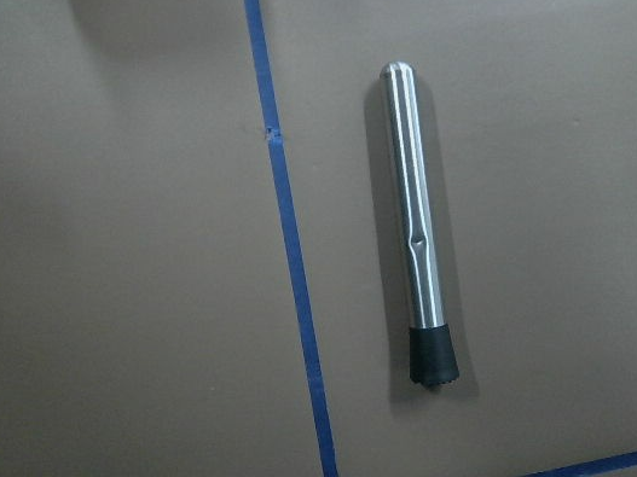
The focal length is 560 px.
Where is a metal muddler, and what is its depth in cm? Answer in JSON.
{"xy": [415, 225], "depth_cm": 36.1}
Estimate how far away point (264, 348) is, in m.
0.373
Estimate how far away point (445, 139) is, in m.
0.383
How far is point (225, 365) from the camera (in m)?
0.371
